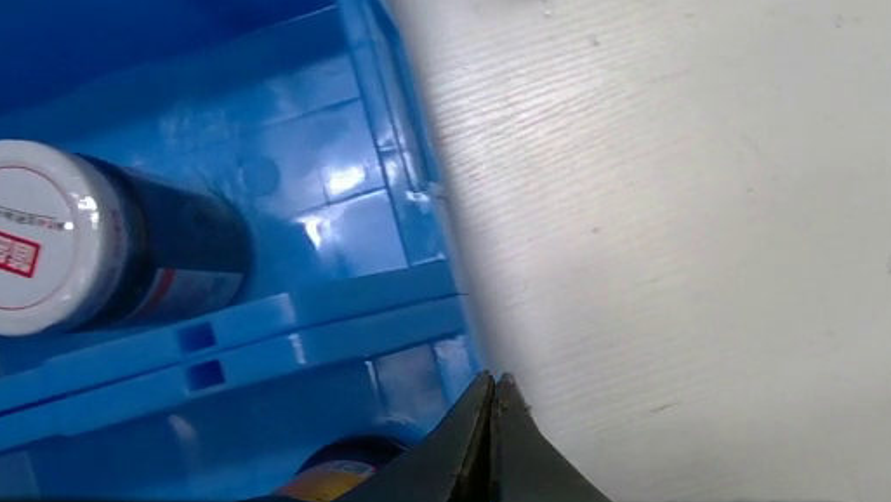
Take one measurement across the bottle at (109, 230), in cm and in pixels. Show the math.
True span ≈ 5.3 cm
Opposite edges: (109, 164), (109, 325)
Span in the image = 325 − 164 = 161 px
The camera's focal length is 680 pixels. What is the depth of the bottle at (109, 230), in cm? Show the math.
Distance from the camera = focal length × true span / span in the image = 680 × 5.3 / 161 = 22.4 cm
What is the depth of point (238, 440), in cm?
30.3
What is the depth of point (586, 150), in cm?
29.0
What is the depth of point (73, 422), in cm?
19.8
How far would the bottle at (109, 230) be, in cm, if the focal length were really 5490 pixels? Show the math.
Distance from the camera = focal length × true span / span in the image = 5490 × 5.3 / 161 = 180.7 cm
